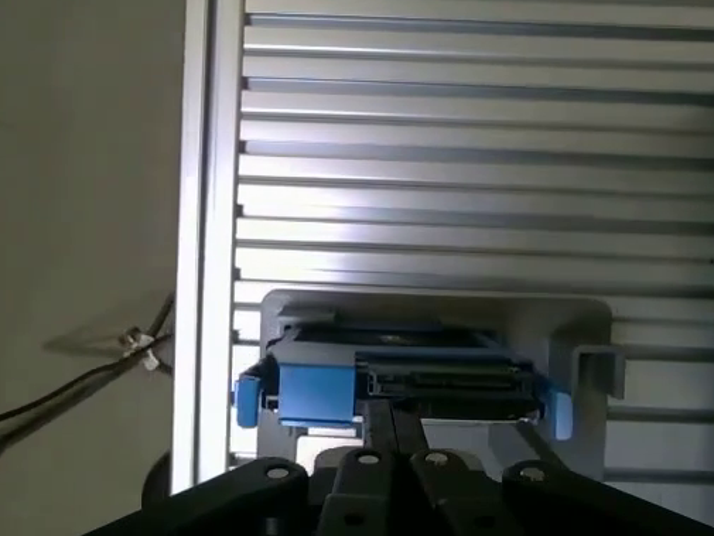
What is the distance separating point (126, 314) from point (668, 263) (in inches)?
40.96

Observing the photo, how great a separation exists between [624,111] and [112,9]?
1113 millimetres

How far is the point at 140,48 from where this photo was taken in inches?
44.21

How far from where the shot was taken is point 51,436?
115.2cm

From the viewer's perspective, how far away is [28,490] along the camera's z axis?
45.61 inches

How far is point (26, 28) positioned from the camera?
3.699 ft

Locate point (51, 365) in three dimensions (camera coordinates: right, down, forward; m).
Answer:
(-0.637, 0.203, 1.151)

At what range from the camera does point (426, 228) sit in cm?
35.1

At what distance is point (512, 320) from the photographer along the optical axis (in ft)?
1.153

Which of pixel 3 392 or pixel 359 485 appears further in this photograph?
pixel 3 392

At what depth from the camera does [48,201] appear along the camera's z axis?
1.138 m

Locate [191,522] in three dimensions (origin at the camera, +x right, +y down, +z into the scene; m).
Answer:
(-0.028, 0.043, 0.094)

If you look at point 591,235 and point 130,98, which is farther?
point 130,98

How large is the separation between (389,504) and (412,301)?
0.820 ft

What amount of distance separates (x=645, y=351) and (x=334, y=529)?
32.3 centimetres

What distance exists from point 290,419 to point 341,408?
0.018 meters

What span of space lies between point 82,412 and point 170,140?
59.0cm

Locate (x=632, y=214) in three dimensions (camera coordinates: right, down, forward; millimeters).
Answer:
(172, -34, 351)

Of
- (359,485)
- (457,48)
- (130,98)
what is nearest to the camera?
(359,485)

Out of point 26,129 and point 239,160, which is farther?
point 26,129

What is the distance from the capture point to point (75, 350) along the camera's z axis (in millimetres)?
1148

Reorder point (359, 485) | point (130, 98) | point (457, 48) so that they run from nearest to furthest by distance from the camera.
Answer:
1. point (359, 485)
2. point (457, 48)
3. point (130, 98)

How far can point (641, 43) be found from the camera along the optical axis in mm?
346
